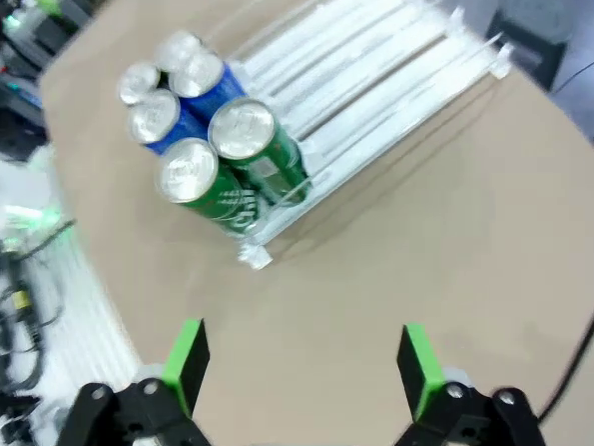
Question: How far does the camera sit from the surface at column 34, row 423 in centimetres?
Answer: 58 cm

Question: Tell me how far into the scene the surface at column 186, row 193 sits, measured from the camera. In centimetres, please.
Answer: 26 cm

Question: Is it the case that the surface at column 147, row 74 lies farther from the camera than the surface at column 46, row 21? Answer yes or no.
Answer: no

